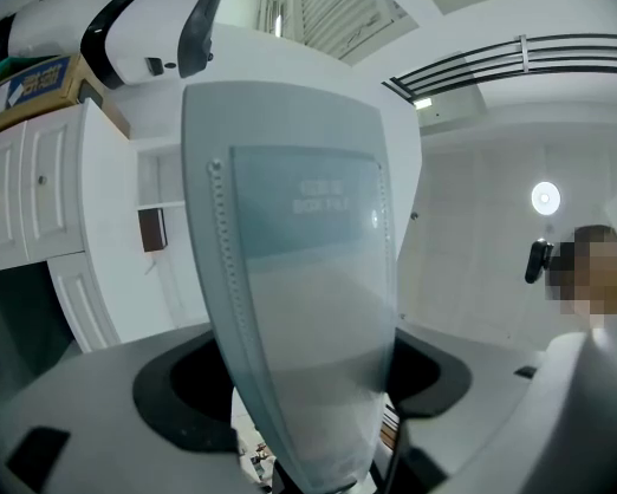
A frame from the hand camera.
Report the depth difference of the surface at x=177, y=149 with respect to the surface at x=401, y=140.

approximately -113.8 centimeters

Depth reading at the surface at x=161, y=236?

approximately 69.9 centimeters

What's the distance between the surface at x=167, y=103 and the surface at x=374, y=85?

approximately 190.6 centimeters

